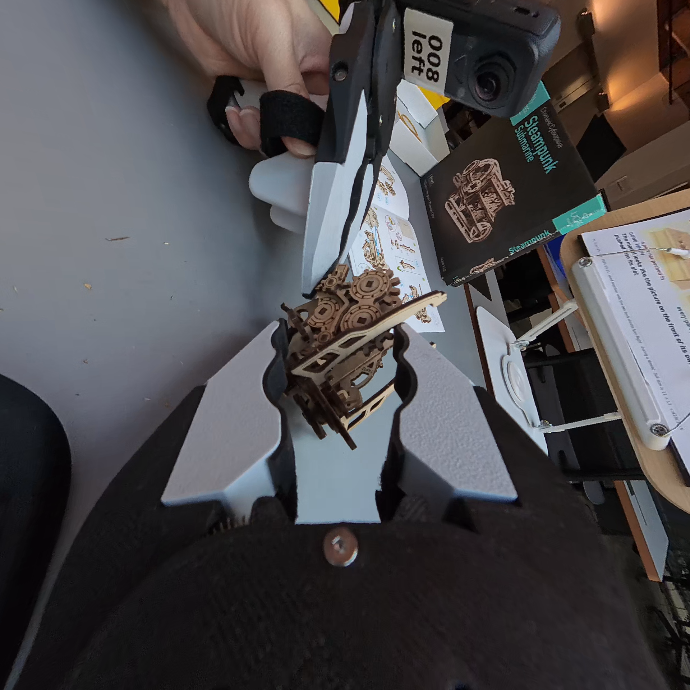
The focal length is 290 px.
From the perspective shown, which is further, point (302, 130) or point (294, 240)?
point (294, 240)

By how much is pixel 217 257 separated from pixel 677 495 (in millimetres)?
419

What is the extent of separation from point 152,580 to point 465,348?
1.244 feet

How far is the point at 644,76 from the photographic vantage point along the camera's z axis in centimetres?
436.3

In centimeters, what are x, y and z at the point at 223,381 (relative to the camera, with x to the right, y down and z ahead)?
(-3.9, 1.2, 9.4)

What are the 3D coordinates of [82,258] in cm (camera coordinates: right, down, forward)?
(-11.3, -3.7, 12.4)

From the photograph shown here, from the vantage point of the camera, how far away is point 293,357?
0.470 ft

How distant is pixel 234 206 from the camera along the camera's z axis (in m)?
0.190

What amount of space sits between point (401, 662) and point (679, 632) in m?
6.463

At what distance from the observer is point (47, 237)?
0.118m

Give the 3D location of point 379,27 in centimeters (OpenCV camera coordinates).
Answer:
(1.6, -15.2, 13.9)

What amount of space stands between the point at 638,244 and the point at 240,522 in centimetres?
47.5

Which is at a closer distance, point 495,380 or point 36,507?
point 36,507

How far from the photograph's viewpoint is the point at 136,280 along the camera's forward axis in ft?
0.446

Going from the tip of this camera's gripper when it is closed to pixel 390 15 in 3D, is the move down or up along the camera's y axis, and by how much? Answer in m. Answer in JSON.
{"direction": "up", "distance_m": 0.153}

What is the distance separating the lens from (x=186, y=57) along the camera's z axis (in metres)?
0.202

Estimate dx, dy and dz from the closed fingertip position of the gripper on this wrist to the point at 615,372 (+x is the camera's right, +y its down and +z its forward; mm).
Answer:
(284, 42, 148)

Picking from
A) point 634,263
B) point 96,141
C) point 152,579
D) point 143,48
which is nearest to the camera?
point 152,579

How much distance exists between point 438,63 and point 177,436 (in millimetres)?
233

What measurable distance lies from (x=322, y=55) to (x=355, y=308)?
148 mm

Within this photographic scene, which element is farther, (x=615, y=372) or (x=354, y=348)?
(x=615, y=372)

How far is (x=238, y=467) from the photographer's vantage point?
0.067 meters

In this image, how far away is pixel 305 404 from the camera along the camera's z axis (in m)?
0.143

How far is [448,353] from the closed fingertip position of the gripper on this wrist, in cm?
22.4

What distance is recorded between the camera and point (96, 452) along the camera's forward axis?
0.356 feet

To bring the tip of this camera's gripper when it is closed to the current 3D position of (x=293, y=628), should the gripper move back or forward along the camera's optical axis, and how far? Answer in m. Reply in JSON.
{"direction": "back", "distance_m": 0.112}

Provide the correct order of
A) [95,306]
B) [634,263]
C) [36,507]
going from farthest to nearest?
[634,263] > [95,306] > [36,507]
